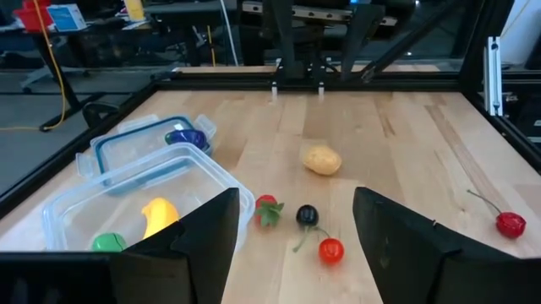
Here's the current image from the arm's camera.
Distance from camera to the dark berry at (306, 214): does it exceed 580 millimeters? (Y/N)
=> N.
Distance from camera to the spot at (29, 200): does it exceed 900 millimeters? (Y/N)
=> N.
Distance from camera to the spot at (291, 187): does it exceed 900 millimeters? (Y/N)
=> N.
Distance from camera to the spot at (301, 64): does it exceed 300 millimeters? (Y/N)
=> Y.
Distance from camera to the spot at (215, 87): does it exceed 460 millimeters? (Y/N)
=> Y.
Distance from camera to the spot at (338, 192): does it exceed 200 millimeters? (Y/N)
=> Y.
